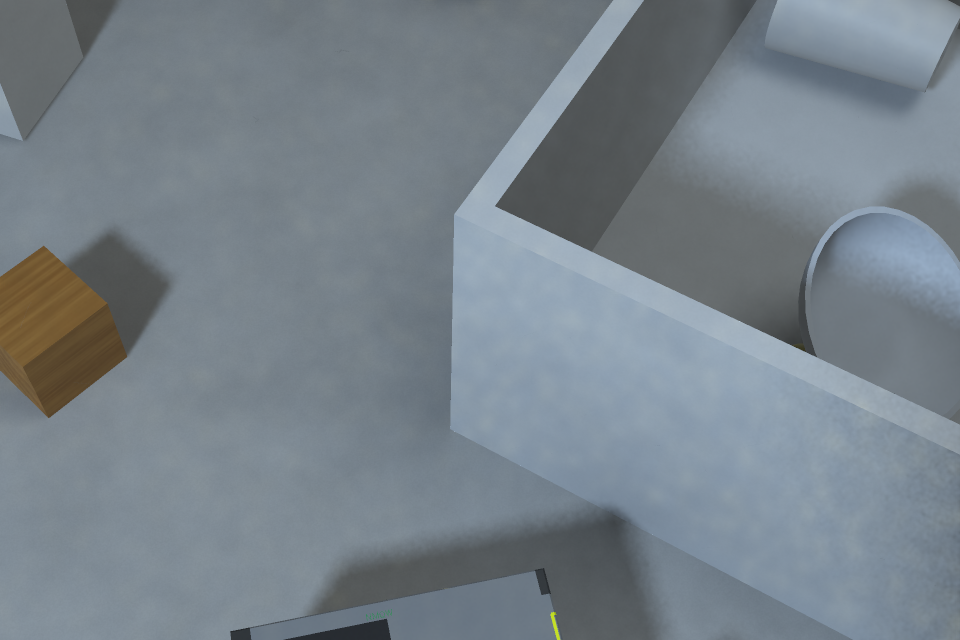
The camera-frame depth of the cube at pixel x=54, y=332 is 60.9 centimeters.
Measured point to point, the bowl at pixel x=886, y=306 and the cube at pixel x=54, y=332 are 39.2 centimeters apart.
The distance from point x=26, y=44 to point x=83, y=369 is 19.0 centimeters.
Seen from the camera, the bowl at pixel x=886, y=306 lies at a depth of 63.6 centimeters.
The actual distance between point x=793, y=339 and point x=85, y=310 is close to 34.7 centimeters.
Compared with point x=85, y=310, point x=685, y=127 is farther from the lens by 13.1 centimeters.
